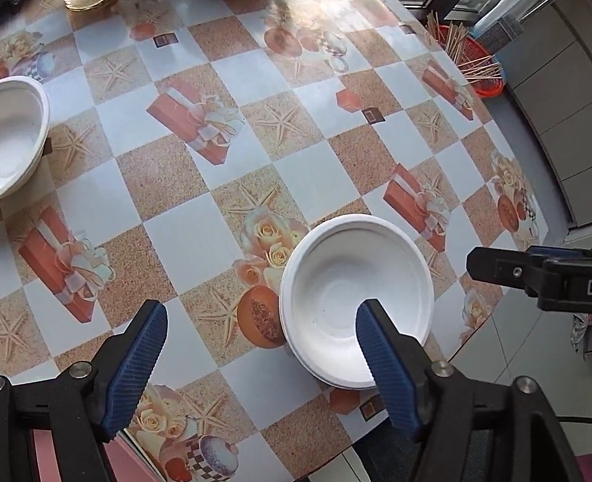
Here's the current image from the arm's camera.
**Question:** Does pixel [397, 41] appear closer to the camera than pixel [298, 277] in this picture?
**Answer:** no

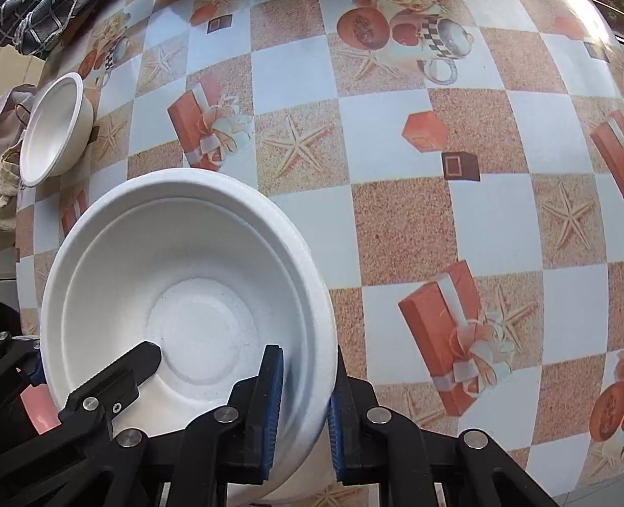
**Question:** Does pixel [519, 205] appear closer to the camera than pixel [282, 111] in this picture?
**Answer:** yes

